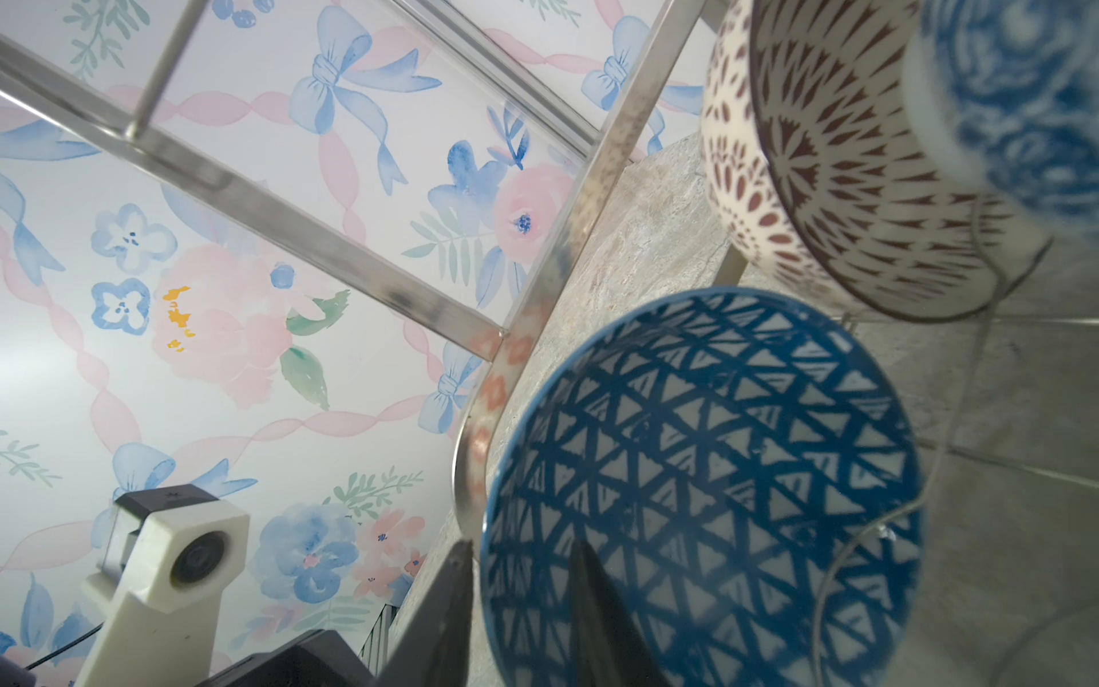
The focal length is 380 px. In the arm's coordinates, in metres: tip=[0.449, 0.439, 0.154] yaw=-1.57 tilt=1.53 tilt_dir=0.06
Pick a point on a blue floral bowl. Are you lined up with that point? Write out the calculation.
Blue floral bowl: at (711, 445)
Where the gripper would land if it went straight down: (527, 563)
Gap right in the picture ≈ 0.036 m
Gap up in the picture ≈ 0.035 m
Picture right, in the arm's axes = (cos(yaw), sin(yaw)) = (cos(-1.57), sin(-1.57)) = (0.001, -1.000)
Picture up, in the arm's axes = (-sin(yaw), cos(yaw)) = (1.000, 0.001)
Move = gap right × picture right + gap up × picture up = 0.036 × (0.001, -1.000) + 0.035 × (1.000, 0.001) = (0.035, -0.036) m
New position = tip + move = (0.449, 0.439) + (0.035, -0.036) = (0.484, 0.403) m
Distance to move = √(0.035² + (-0.036)²) = 0.050 m
Lined up (within 0.02 m)? 0.050 ≥ 0.02, so no
